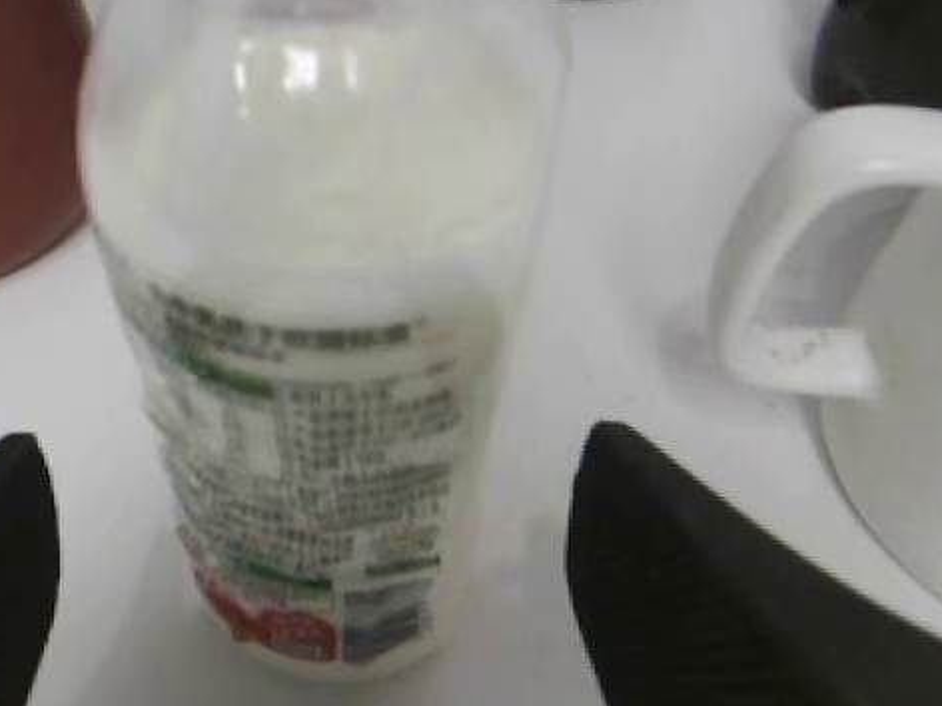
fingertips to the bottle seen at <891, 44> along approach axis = 0.13 meters
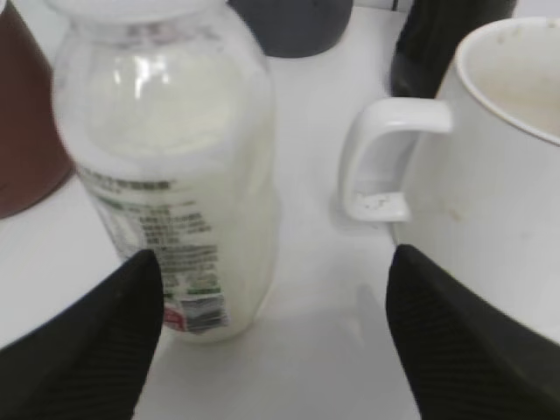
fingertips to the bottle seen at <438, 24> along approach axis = 0.13 meters
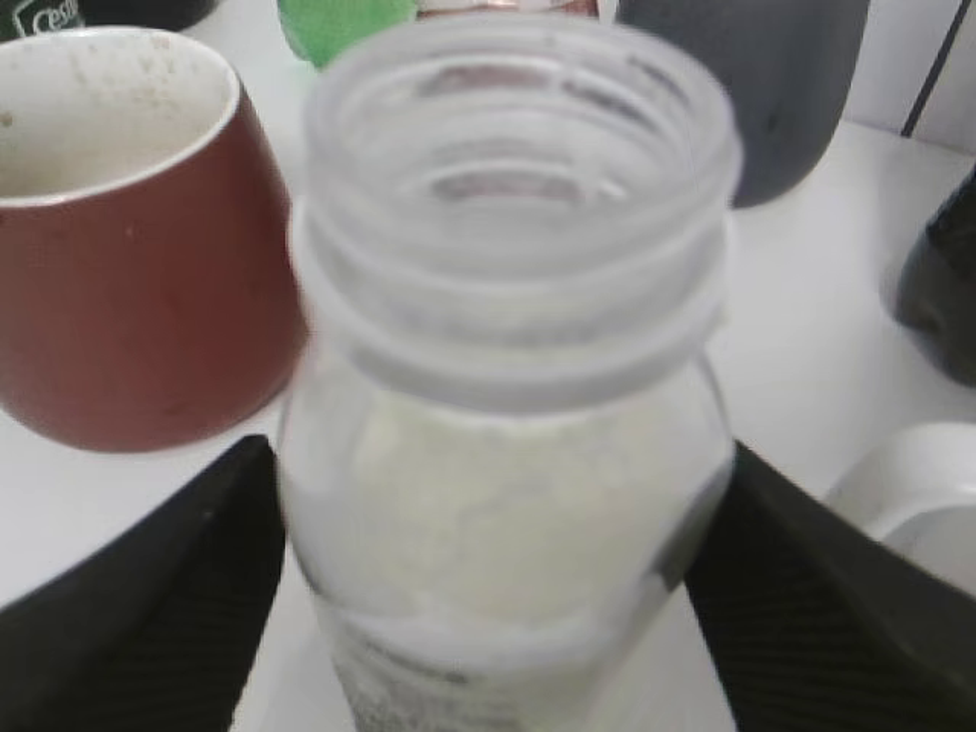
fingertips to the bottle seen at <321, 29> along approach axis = 0.26 meters
